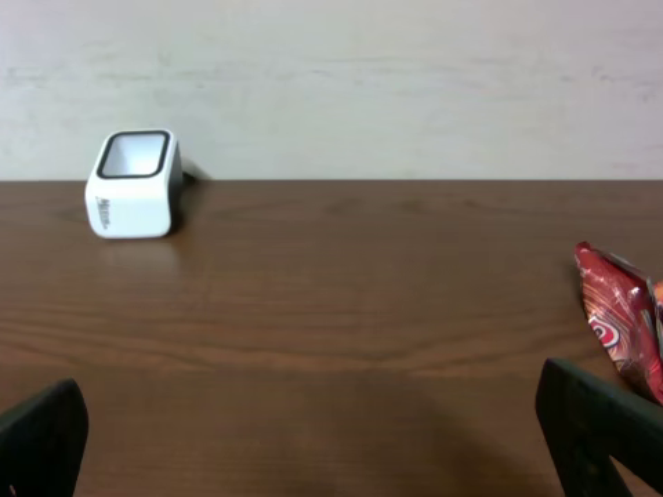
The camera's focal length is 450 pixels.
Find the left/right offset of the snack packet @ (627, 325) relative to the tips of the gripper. For the snack packet @ (627, 325): 24.2 centimeters right.
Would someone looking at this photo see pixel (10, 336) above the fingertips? Yes.
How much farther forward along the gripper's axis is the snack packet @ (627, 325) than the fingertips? 20.5 centimeters more.
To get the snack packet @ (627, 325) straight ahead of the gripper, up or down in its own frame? Go down.
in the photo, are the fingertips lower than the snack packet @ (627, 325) Yes.
